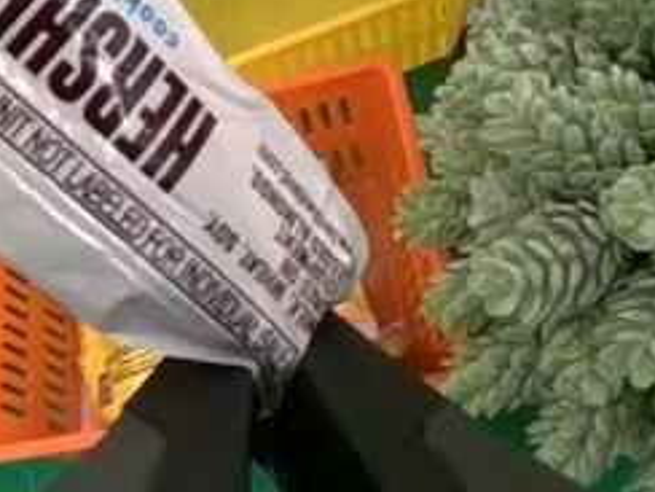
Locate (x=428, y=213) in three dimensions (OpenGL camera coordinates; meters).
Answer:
(0.025, 0.009, -0.238)

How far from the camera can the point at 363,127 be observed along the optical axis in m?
0.309

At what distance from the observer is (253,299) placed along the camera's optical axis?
8.5 centimetres

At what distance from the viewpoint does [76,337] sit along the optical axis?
1.067 feet

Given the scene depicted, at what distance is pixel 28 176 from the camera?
69mm

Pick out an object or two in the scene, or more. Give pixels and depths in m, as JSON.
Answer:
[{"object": "orange tray", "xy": [46, 353], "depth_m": 0.302}]

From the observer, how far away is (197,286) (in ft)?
0.265

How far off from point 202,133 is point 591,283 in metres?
0.127

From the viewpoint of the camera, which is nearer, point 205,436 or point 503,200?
point 205,436

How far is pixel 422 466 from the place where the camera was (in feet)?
0.223

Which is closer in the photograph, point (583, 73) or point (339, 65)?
point (583, 73)

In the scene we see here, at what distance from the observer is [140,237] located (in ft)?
0.250

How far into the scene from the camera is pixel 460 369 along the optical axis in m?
0.217

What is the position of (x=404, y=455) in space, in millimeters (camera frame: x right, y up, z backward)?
(5, -16, -69)

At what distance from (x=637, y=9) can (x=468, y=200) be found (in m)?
0.057

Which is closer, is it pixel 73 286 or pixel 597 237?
pixel 73 286

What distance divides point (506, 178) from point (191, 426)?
0.474 ft

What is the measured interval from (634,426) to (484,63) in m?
0.087
